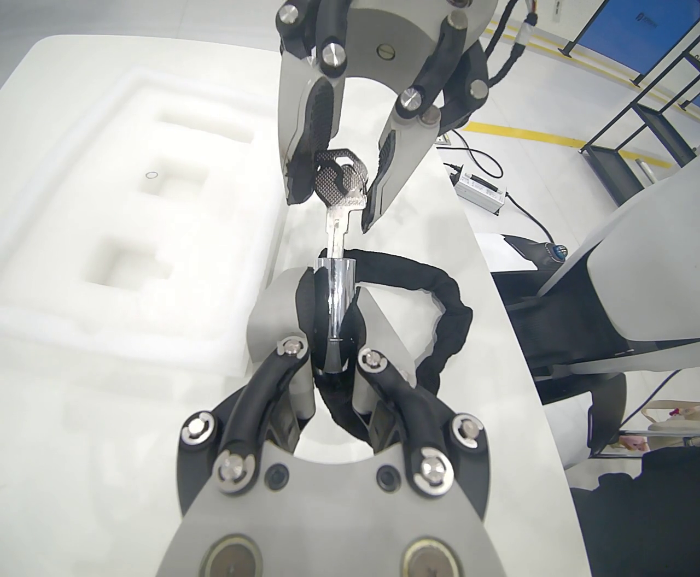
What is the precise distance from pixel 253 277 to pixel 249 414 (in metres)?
0.154

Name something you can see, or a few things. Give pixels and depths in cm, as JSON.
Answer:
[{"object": "key", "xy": [339, 183], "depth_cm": 11.5}, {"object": "lock cylinder", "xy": [335, 298], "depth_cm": 10.6}]

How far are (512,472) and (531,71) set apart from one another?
3.321 meters

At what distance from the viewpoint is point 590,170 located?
1.686 m

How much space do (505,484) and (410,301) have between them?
0.186 metres

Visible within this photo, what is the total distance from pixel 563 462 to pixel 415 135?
675 millimetres

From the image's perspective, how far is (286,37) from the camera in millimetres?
96

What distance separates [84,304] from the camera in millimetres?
170

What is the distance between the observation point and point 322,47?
0.293 ft

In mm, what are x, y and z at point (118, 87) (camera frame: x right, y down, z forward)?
(-234, -224, 259)

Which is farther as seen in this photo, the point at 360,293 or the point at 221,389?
the point at 221,389

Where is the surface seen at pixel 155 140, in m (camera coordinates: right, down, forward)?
(-0.177, -0.151, 0.246)

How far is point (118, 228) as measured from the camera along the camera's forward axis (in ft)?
0.659

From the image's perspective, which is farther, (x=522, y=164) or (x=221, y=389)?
(x=522, y=164)

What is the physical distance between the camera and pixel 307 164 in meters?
0.105

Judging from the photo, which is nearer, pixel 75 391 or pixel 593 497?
pixel 75 391

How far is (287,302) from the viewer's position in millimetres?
92

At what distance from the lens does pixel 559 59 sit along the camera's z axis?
8.155 feet
